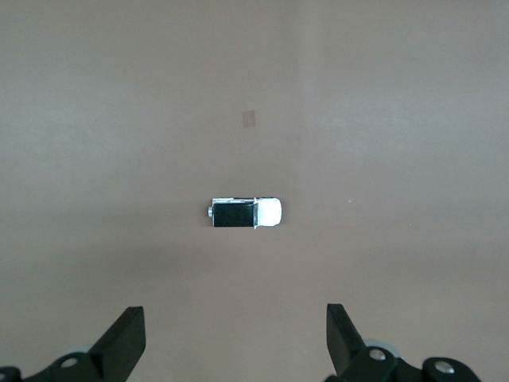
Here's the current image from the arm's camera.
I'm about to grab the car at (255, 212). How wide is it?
5.0 cm wide.
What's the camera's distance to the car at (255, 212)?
Approximately 54.9 cm.
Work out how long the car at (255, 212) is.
Roughly 13.1 cm at its longest.
